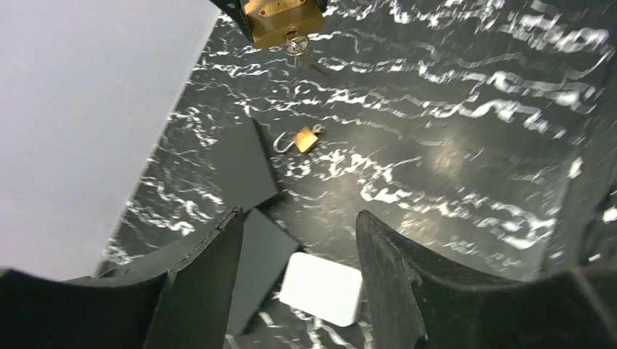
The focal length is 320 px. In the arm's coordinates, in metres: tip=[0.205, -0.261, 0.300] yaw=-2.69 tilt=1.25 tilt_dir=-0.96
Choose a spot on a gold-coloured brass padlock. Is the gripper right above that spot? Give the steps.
Gold-coloured brass padlock: at (305, 138)
Spot straight below the gripper: (397, 261)
Error right in the picture ~ -0.124 m
Error up in the picture ~ 0.193 m
Picture right, in the arm's axes = (cos(yaw), sin(yaw)) = (cos(-2.69), sin(-2.69)) = (-0.900, -0.436)
Picture up, in the arm's axes = (-sin(yaw), cos(yaw)) = (0.436, -0.900)
Move = error right * picture right + error up * picture up = -0.124 * (-0.900, -0.436) + 0.193 * (0.436, -0.900) = (0.196, -0.120) m
Target = tip + move = (0.205, -0.261) + (0.196, -0.120) = (0.401, -0.381) m
Length of the move = sqrt(0.196**2 + (-0.120)**2) = 0.230 m
Lined up (within 0.02 m)? 0.230 >= 0.02, so no
